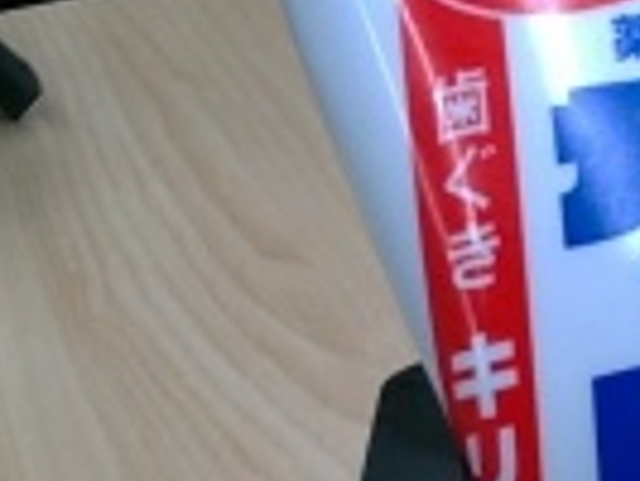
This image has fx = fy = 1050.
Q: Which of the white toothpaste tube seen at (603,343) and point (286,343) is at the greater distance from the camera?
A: Point (286,343)
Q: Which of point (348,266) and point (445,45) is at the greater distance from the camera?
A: Point (348,266)
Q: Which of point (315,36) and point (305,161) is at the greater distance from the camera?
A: Point (305,161)
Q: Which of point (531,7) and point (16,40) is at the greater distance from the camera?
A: Point (16,40)
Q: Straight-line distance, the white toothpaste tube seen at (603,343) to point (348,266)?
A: About 29.5 cm
